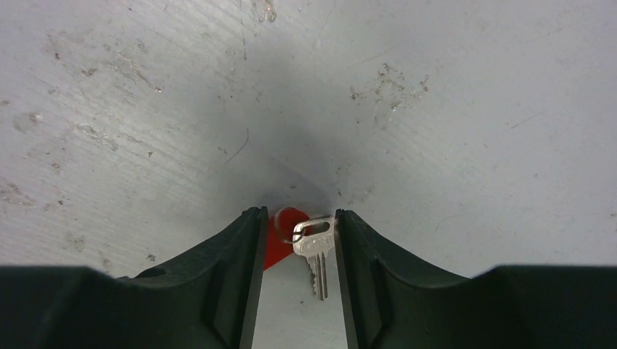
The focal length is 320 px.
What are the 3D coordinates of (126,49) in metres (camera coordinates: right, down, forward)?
(-0.070, -0.049, 0.122)

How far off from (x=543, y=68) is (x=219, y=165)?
0.17 metres

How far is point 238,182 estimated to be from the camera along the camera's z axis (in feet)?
0.48

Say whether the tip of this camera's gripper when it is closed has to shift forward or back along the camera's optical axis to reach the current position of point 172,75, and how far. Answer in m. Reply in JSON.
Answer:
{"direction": "back", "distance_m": 0.021}

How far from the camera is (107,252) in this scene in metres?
0.15

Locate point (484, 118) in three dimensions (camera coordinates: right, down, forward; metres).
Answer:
(0.090, -0.028, 0.158)

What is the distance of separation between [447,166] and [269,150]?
3.65 inches

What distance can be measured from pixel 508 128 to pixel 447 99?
0.132ft

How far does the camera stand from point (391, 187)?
16.2 cm

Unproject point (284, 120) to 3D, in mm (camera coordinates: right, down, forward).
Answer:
(-10, -24, 142)

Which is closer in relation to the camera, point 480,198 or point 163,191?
point 163,191

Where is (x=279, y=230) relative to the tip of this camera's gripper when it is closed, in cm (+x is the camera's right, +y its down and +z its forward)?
(-1.0, 0.9, 0.4)

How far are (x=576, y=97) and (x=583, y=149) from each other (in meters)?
0.03

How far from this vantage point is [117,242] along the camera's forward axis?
14.6cm

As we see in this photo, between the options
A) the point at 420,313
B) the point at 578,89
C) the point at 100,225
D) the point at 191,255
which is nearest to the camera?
the point at 420,313

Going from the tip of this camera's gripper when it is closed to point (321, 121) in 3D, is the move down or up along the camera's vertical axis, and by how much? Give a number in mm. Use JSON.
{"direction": "up", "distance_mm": 42}

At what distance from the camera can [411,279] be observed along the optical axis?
0.212 feet

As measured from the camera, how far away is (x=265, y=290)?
169mm

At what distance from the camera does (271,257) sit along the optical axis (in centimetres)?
15.9

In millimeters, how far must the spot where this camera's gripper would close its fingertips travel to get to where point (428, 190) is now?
71

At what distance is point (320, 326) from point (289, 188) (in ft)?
0.29

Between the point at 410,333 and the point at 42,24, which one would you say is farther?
the point at 42,24

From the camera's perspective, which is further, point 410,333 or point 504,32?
point 504,32

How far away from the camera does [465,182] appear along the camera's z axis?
16.9 centimetres

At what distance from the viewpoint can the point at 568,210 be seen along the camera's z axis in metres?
0.19

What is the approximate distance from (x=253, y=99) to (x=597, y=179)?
203 millimetres

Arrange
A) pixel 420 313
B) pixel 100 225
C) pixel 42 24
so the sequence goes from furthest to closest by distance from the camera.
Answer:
pixel 100 225, pixel 42 24, pixel 420 313
